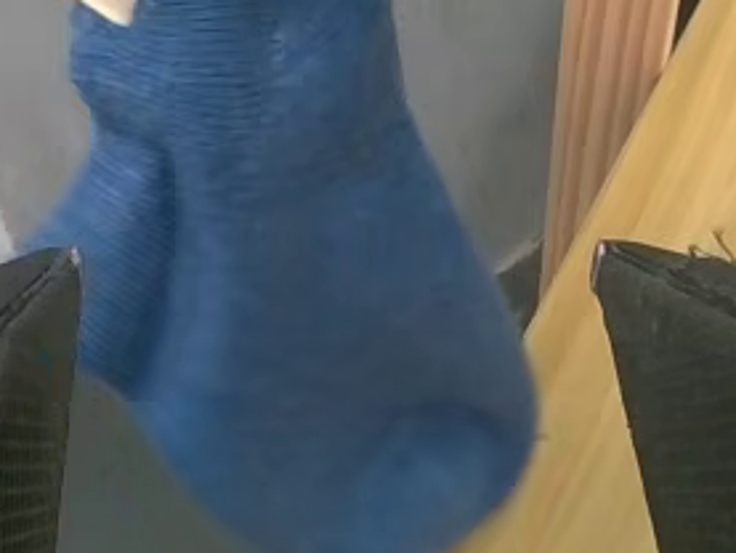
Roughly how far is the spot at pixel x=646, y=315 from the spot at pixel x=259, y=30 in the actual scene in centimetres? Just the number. 6.8
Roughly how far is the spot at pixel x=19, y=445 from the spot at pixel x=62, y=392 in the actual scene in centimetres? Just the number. 1.3
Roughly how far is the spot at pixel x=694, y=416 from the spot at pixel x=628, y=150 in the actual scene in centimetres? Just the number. 35.4
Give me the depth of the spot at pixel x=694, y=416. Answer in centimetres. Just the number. 8.7
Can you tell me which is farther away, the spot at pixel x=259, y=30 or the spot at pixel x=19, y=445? spot at pixel x=259, y=30
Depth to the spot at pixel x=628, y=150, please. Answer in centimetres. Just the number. 42.6
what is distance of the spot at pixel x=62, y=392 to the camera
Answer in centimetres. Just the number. 8.8
